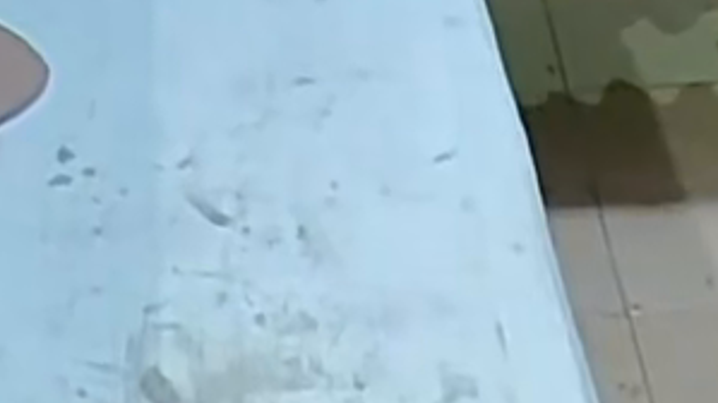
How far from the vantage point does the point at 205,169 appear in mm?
880

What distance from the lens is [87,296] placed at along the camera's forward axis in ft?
2.665

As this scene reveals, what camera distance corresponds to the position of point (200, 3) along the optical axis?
0.992 metres

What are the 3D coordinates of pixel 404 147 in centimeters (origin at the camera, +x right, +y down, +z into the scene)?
(2.7, -3.3, 89.0)

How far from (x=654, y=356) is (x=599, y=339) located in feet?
0.216

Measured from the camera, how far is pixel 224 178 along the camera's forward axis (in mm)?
876

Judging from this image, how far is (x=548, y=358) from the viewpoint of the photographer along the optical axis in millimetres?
771

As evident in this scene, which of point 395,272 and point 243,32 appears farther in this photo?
point 243,32

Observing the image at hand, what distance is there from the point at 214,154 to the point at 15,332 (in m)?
0.169

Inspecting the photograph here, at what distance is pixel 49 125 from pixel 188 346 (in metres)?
0.209

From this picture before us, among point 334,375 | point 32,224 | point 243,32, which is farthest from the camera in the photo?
point 243,32

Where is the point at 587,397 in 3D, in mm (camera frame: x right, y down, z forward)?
(115, 98, 754)

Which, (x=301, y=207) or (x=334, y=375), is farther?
(x=301, y=207)

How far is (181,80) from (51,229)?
0.143m

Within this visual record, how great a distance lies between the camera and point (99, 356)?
77.4 cm

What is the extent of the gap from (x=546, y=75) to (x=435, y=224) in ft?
4.323

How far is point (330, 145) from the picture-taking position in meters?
0.894

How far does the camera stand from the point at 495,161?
0.875 meters

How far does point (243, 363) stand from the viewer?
77.0 centimetres

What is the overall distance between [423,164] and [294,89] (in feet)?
0.352

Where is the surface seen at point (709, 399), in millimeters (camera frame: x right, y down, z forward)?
(396, 223, 1697)

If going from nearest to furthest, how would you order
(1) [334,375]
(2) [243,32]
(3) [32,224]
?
1. (1) [334,375]
2. (3) [32,224]
3. (2) [243,32]

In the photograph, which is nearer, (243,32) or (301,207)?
(301,207)
